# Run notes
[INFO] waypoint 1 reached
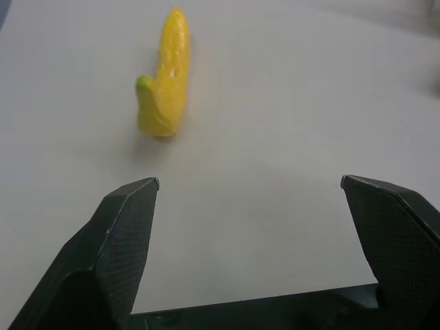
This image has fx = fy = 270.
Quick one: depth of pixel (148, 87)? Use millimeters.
175 millimeters.
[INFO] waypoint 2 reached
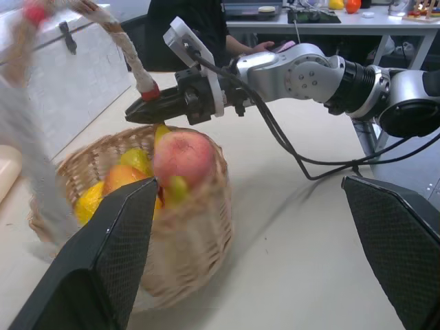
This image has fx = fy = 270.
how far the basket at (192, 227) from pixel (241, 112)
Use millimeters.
163 millimeters.
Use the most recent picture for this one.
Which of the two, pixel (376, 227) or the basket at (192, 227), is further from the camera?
The basket at (192, 227).
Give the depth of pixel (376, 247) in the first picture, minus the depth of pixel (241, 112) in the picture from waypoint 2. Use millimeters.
-243 millimeters.
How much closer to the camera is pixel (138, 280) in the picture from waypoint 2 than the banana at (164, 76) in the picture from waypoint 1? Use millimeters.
148 millimeters.
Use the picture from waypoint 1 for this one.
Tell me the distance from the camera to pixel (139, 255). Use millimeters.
79 millimeters.
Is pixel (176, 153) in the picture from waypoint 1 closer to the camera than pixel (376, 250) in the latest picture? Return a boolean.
False
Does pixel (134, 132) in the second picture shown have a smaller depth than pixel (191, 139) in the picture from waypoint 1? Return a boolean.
False
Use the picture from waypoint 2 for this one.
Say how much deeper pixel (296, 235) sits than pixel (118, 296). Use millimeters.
258 millimeters.
